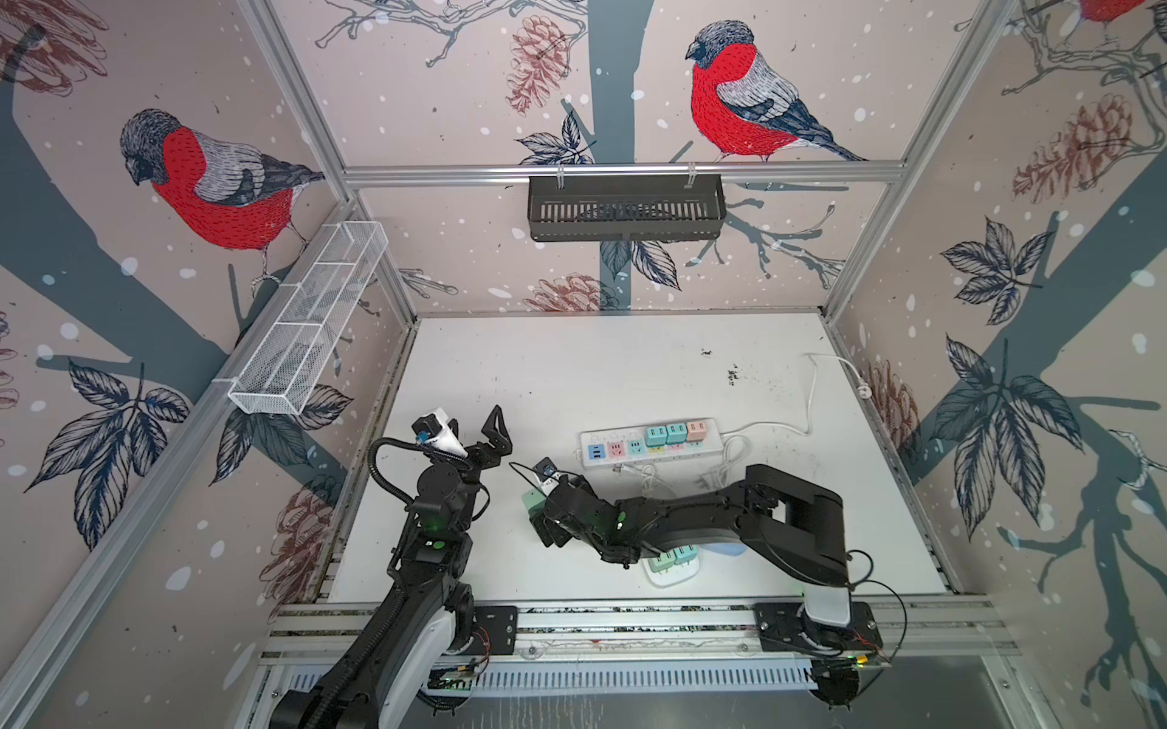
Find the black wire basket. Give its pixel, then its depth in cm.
(562, 209), 95.6 cm
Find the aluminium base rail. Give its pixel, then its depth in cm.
(586, 627), 76.5 cm
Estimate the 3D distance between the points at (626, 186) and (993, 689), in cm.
108.3
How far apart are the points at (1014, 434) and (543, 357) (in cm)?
92.1
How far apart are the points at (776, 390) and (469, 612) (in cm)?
80.1
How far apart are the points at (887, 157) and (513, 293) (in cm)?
93.4
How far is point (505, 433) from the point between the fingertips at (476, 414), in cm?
8.1
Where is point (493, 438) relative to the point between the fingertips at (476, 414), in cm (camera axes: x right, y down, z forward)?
5.1, 2.8, -8.1
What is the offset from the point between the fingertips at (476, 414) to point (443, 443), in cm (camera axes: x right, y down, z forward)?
-2.5, 3.2, -10.0
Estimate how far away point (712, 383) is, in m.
1.088
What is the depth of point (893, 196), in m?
0.971
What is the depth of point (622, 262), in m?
1.162
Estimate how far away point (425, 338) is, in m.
1.209
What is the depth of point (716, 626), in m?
0.760
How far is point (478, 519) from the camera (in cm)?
74.0
